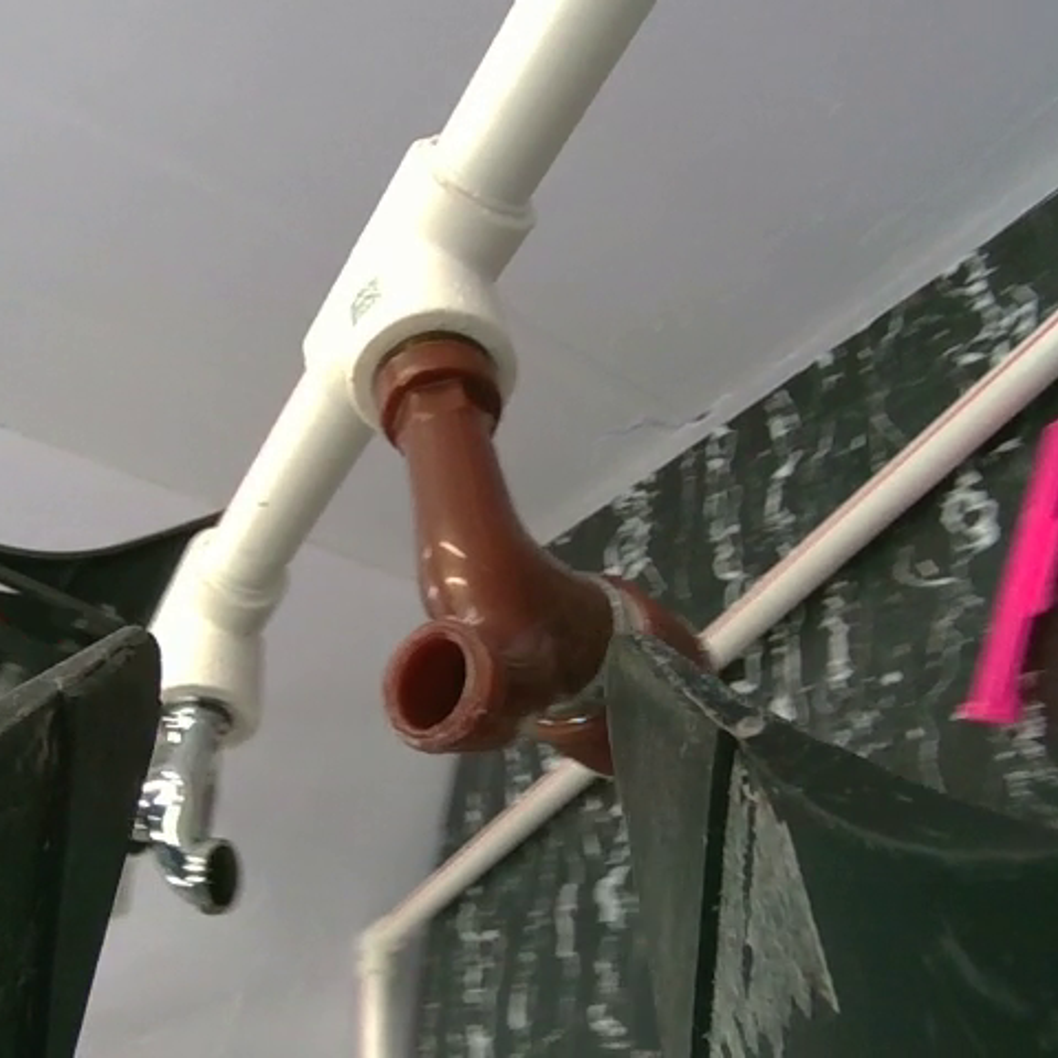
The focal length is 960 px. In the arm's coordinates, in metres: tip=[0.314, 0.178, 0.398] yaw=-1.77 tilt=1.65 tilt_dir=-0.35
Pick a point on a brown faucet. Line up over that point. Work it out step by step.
Brown faucet: pixel (494, 666)
Going straight down, the gripper lands at: (488, 689)
Gap right in the image ≈ 0.001 m
Gap up in the image ≈ 0.005 m
Image right, in the arm's axes = (cos(yaw), sin(yaw)) = (cos(-1.77), sin(-1.77)) = (-0.198, -0.980)
Image up, in the arm's axes = (-sin(yaw), cos(yaw)) = (0.980, -0.198)
Move = gap right × image right + gap up × image up = 0.001 × (-0.198, -0.980) + 0.005 × (0.980, -0.198) = (0.005, -0.002) m
New position = tip + move = (0.314, 0.178) + (0.005, -0.002) = (0.319, 0.176) m
Length of the move = √(0.005² + (-0.002)²) = 0.005 m
Lined up already (within 0.02 m)? 0.005 < 0.02, so yes
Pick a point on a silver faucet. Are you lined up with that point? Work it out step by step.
Silver faucet: pixel (197, 860)
Going straight down, the gripper lands at: (488, 689)
Gap right in the image ≈ -0.132 m
Gap up in the image ≈ 0.037 m, after correcting for the viewing angle (in raw pixels, the point is below the landing spot)
Image right, in the arm's axes = (cos(yaw), sin(yaw)) = (cos(-1.77), sin(-1.77)) = (-0.198, -0.980)
Image up, in the arm's axes = (-sin(yaw), cos(yaw)) = (0.980, -0.198)
Move = gap right × image right + gap up × image up = -0.132 × (-0.198, -0.980) + 0.037 × (0.980, -0.198) = (0.062, 0.122) m
New position = tip + move = (0.314, 0.178) + (0.062, 0.122) = (0.376, 0.300) m
Length of the move = √(0.062² + 0.122²) = 0.137 m
Lined up (within 0.02 m)? 0.137 ≥ 0.02, so no
